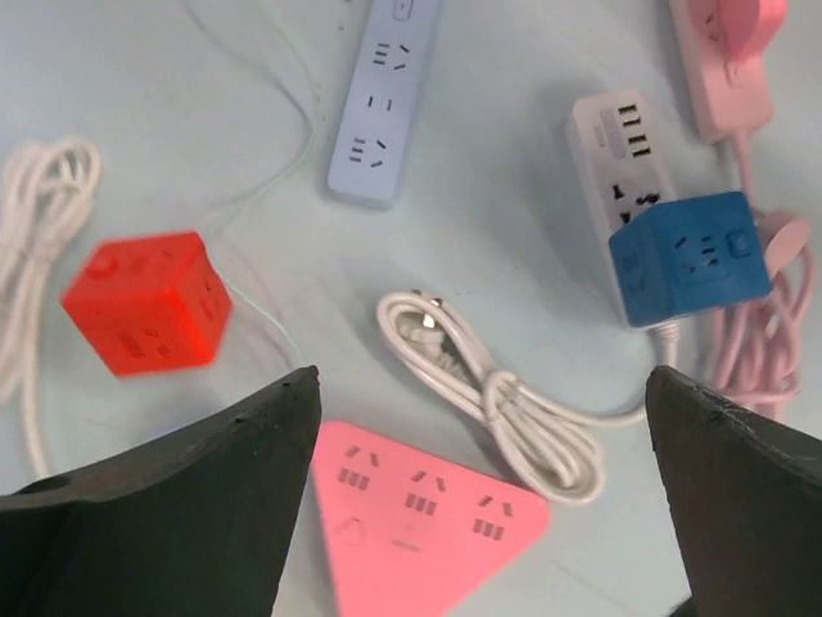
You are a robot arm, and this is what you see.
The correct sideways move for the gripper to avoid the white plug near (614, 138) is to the left.
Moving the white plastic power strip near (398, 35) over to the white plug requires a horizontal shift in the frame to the right.
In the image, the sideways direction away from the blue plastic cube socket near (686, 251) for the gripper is left.
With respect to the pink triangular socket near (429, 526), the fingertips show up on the right side of the frame.
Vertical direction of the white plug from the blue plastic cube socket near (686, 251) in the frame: up
